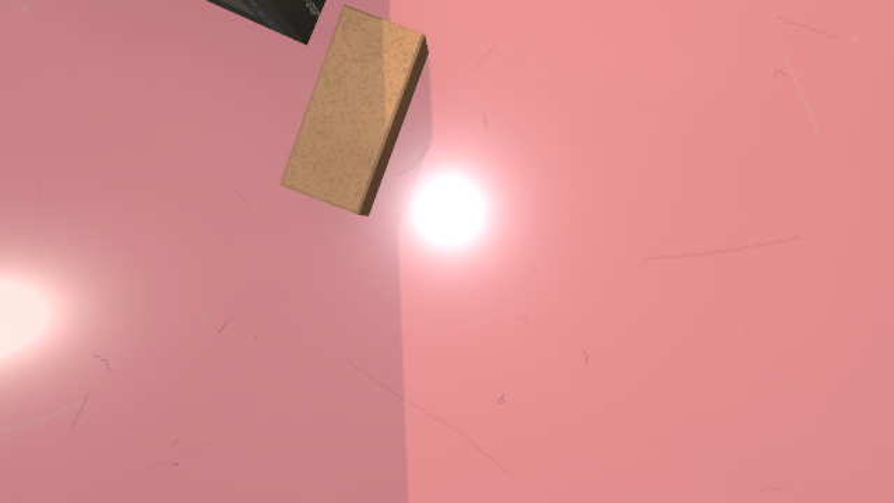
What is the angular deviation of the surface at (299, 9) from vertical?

approximately 0°

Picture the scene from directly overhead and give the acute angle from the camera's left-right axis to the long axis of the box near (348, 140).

approximately 69°

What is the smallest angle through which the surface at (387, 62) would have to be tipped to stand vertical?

approximately 90°

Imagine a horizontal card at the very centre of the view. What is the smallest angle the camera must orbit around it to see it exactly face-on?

approximately 3°

